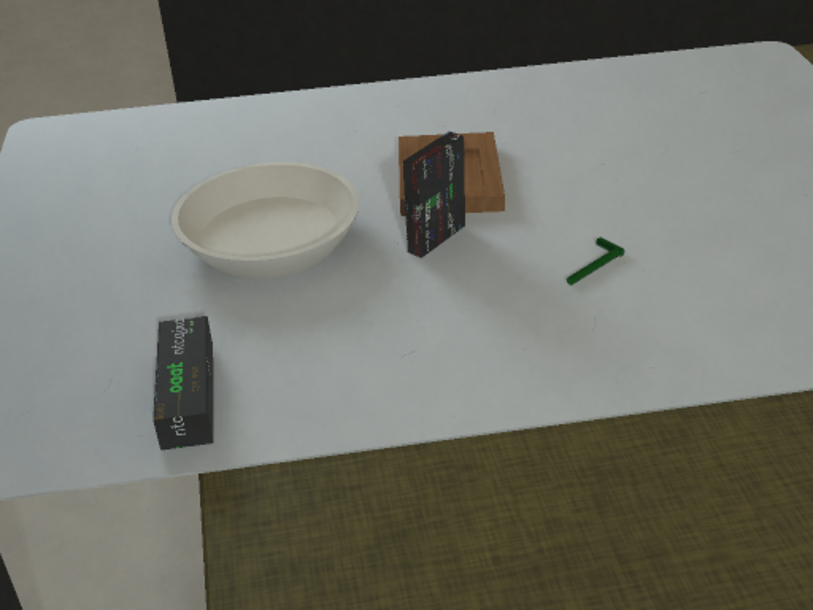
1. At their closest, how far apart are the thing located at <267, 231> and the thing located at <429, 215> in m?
0.033
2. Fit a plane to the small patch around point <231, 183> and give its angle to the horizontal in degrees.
61
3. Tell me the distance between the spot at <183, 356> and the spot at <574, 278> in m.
0.239
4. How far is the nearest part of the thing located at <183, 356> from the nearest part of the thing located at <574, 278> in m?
0.216
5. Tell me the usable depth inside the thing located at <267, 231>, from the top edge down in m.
0.019
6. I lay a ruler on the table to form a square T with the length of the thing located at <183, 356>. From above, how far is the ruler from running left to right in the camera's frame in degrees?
7
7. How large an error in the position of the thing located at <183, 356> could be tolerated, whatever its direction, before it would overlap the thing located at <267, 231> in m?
0.053
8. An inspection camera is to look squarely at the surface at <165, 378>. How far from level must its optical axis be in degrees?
90
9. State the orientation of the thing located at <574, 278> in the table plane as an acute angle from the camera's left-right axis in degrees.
42
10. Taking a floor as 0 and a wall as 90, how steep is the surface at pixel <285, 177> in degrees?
60
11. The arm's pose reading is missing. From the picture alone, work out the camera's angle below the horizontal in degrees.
36
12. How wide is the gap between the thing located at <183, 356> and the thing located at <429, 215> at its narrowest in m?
0.144
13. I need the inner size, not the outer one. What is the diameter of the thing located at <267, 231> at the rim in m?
0.113
